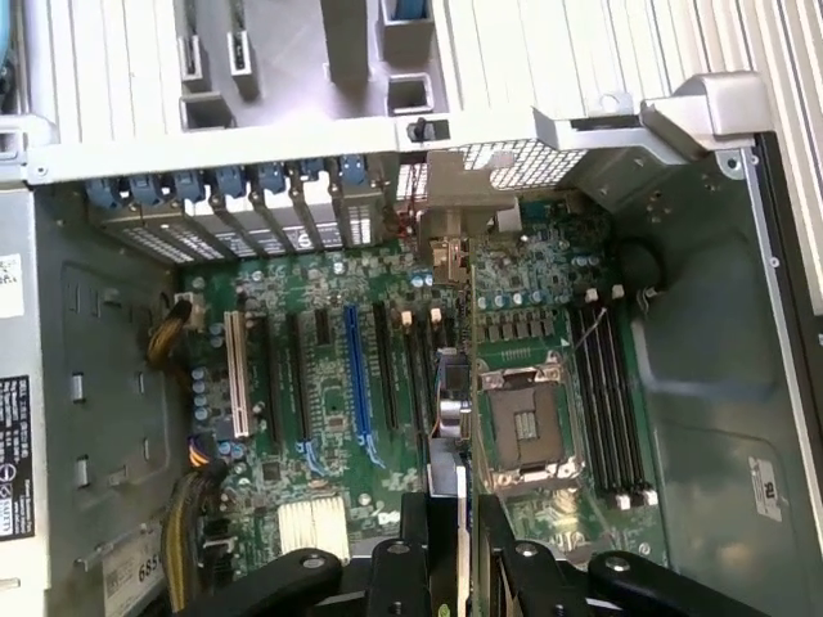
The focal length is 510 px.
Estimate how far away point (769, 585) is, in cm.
26.1
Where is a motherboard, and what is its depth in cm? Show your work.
Location: (315, 352)
Opposite edges: (191, 436), (637, 376)
Size in the image = √((637 − 191)² + (436 − 376)²) = 450 px
Actual size ≈ 31.7 cm
Distance = focal length × actual size ÷ size in the image = 510 × 31.7 ÷ 450 = 35.9 cm
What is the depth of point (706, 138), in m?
0.241
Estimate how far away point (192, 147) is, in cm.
21.8
